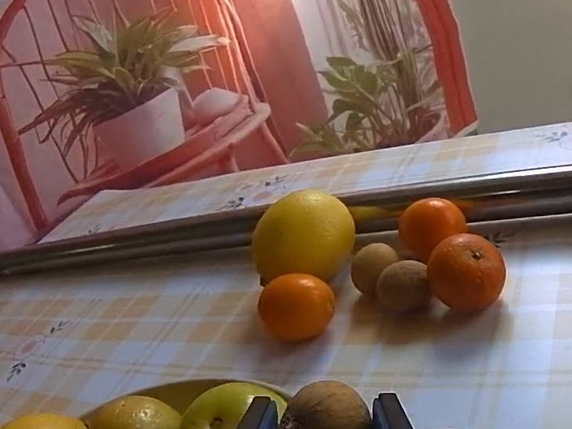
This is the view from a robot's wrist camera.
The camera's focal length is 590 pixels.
1. Loading items starting from the right side of the image, is the tangerine at (432, 219) loaded before or after the kiwi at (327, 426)?
Before
2. For an observer opposite the camera and looking at it, does the kiwi appear to the right of the tangerine at (432, 219)?
Yes
3. After flipping this image so left swaps with right, is the small brown round fruit at (401, 286) on the left or right?
Left
4. After the wrist spins the camera 180 degrees about its viewing axis, where does the small brown round fruit at (401, 286) appear, left or right?
Left
